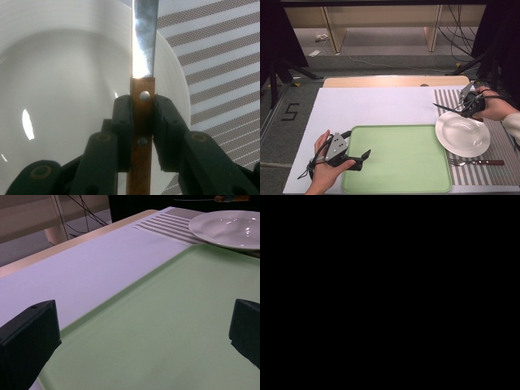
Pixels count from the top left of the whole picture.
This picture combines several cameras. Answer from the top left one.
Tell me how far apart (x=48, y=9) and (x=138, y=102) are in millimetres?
111

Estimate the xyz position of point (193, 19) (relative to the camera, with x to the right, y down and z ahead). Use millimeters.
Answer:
(72, -89, 201)

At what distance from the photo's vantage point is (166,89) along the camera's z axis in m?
0.168

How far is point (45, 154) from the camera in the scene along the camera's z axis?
168 millimetres

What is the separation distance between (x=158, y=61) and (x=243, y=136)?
161 mm

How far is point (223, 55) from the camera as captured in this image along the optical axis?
8.39 inches

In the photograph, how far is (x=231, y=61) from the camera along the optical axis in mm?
216

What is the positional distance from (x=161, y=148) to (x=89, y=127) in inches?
4.53

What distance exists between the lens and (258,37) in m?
0.221

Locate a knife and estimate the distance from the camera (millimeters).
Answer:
(145, 49), 84 millimeters

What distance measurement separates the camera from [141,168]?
92 mm

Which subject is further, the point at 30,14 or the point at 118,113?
the point at 30,14

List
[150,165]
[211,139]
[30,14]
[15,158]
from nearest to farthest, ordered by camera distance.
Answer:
[211,139] < [150,165] < [30,14] < [15,158]

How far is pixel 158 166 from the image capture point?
0.164 m

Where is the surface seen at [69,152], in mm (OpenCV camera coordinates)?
(-60, 55, 174)

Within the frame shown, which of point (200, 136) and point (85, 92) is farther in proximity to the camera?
point (85, 92)

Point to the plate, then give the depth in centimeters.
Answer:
[36, 81], 15.8 centimeters

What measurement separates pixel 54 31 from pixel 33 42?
0.020m

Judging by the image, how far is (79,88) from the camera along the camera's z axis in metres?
0.173
